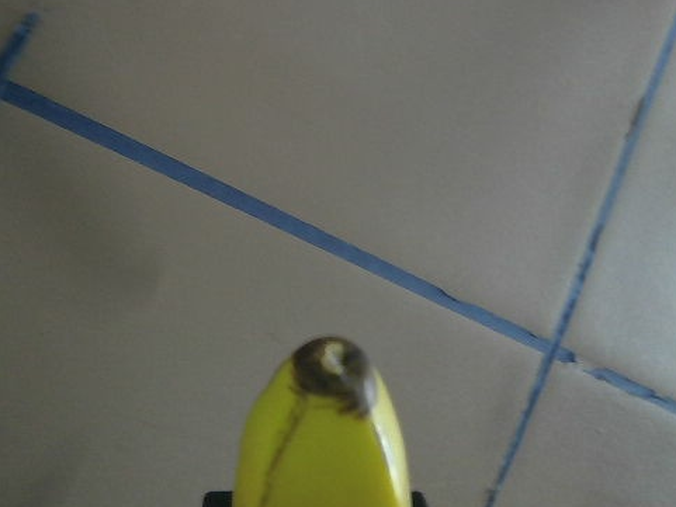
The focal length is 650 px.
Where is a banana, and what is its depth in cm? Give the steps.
Location: (322, 450)
Opposite edges: (246, 424), (398, 424)
Apparent size = 398 - 246 = 152 px
Actual size ~ 3.6 cm
Depth = focal length * actual size / apparent size = 650 * 3.6 / 152 = 15.4 cm
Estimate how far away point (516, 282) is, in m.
0.450
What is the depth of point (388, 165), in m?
0.399
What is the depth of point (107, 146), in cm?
33.2
